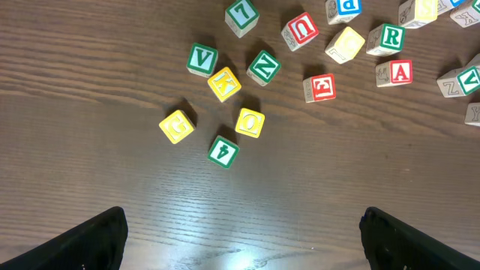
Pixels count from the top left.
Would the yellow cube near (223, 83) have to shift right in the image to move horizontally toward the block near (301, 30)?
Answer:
yes
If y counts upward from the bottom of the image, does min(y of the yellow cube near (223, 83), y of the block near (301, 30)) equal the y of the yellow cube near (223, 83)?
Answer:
yes
